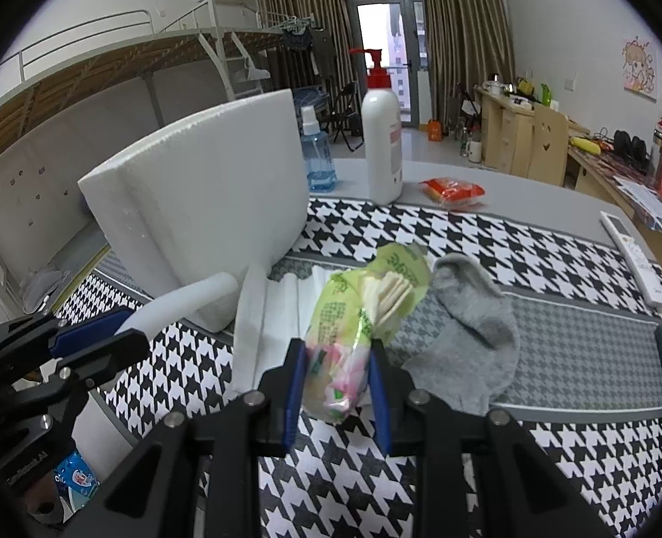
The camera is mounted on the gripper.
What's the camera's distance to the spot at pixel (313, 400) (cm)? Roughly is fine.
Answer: 10
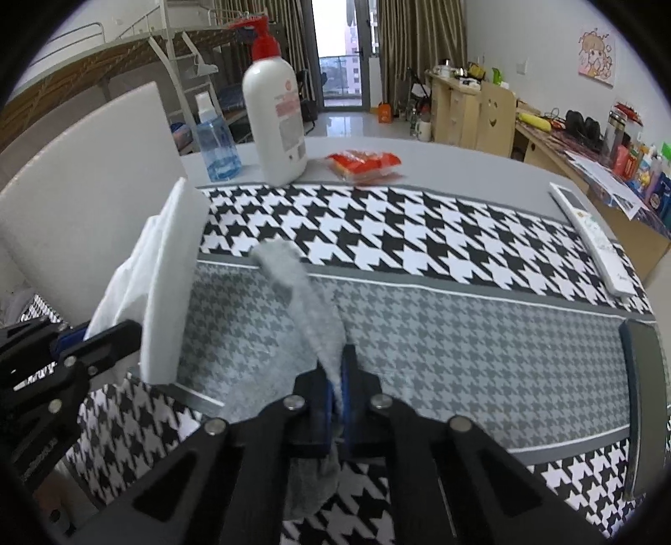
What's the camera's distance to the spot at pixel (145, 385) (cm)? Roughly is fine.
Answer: 13
